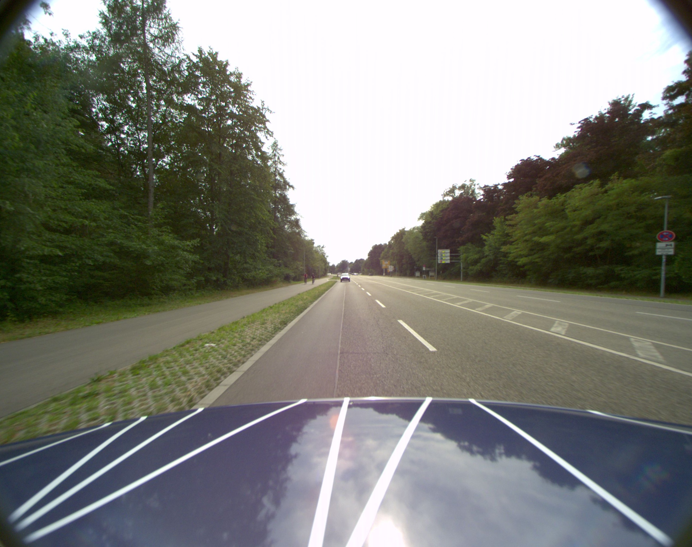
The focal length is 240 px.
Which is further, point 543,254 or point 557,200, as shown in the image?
point 543,254

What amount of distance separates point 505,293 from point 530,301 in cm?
443

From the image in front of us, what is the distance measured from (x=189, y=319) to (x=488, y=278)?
34.0 metres

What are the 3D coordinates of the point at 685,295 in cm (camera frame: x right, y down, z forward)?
(1789, 101, 1285)

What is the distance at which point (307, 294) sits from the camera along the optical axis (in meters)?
19.3

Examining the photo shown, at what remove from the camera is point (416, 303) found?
1256 cm

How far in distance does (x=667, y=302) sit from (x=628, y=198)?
294 inches

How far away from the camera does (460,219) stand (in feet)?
136

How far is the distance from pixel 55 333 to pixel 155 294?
5801 mm

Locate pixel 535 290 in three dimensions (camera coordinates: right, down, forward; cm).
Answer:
(1448, 107, 1865)

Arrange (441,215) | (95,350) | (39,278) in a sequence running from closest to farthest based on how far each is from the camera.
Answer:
1. (95,350)
2. (39,278)
3. (441,215)

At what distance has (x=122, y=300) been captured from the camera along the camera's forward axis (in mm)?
12144

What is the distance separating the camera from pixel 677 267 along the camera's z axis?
12.7 meters

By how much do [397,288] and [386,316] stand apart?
14541 millimetres

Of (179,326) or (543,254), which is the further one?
(543,254)

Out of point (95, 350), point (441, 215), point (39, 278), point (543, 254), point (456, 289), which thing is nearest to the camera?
point (95, 350)

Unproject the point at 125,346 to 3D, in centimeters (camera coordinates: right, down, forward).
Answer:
(-520, 164, 568)

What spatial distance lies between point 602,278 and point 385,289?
15.6 m

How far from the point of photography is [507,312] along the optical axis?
9309 millimetres

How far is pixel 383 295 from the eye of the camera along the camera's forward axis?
55.6ft

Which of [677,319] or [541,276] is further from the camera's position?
[541,276]

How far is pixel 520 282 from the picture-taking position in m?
27.1

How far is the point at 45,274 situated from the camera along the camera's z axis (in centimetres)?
778
